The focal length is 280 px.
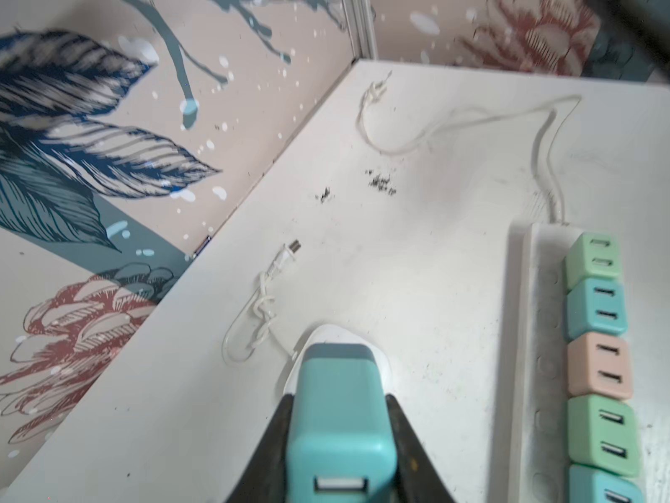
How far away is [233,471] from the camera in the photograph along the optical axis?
1.006ft

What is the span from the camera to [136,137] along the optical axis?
38.4 cm

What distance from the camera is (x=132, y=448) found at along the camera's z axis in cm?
35.0

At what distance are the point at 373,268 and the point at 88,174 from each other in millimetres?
377

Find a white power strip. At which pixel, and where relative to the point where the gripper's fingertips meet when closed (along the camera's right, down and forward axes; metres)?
[539,348], offset (0.184, 0.032, 0.158)

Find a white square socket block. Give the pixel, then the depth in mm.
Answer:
(331,333), 346 mm

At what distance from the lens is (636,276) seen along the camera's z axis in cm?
28.4

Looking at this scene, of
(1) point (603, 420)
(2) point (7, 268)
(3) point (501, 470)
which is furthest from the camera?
(2) point (7, 268)

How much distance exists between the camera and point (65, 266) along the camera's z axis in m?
0.369

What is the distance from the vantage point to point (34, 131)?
1.011ft

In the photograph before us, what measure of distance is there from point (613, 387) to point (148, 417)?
47.2 centimetres

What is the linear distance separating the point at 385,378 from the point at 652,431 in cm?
21.9

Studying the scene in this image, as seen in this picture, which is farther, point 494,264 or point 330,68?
point 330,68

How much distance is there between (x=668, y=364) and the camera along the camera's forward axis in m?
0.247

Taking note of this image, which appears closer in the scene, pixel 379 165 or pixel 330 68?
pixel 379 165

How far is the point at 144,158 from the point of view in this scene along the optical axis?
1.310 feet

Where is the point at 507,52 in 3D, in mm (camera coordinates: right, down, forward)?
(314, -339, 503)

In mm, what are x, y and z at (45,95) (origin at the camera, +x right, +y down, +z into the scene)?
(-314, -158, 305)

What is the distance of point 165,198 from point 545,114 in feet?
1.918

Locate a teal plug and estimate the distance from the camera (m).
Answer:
[340, 435], 0.067 m
